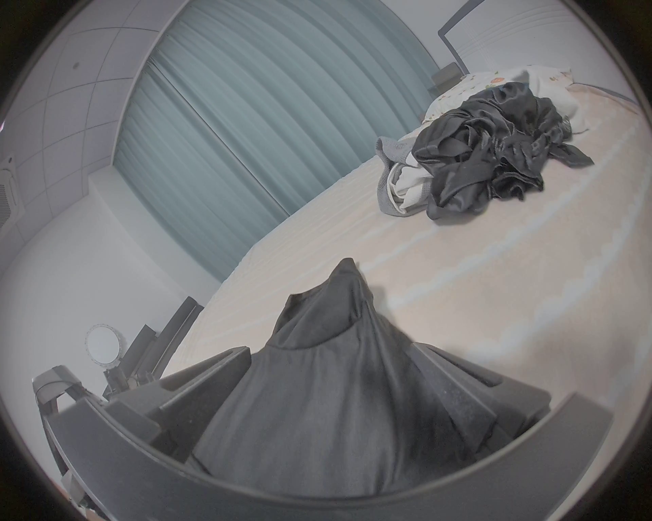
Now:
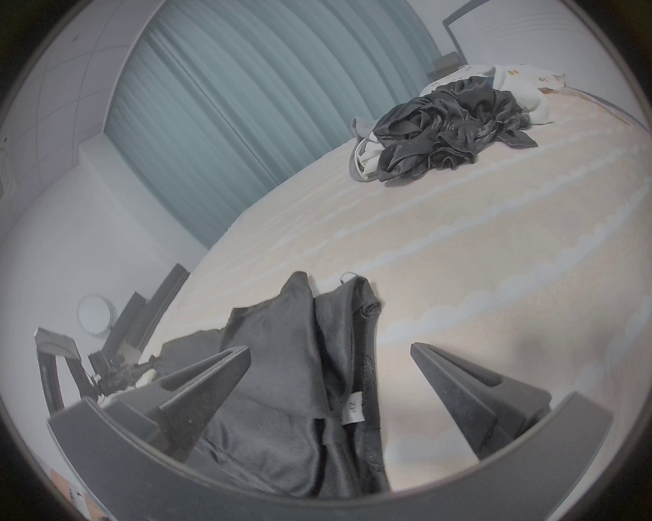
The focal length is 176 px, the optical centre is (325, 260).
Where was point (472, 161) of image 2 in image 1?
[540, 188]
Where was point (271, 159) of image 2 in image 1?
[280, 191]
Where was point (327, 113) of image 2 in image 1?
[334, 140]
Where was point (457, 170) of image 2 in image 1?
[527, 201]
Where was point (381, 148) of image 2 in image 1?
[426, 174]
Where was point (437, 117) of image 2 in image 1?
[484, 133]
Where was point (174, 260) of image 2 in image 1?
[185, 293]
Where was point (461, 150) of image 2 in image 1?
[528, 174]
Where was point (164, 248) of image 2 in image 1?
[176, 281]
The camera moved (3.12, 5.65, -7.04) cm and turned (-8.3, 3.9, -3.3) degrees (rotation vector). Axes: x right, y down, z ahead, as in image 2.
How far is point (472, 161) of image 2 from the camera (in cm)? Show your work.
Same point in image 1: (540, 188)
Lens distortion: too large to triangulate
Depth by eye: about 17.9 cm
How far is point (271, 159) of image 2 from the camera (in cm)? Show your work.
Same point in image 1: (280, 191)
Lens distortion: too large to triangulate
Depth by eye: about 143.1 cm
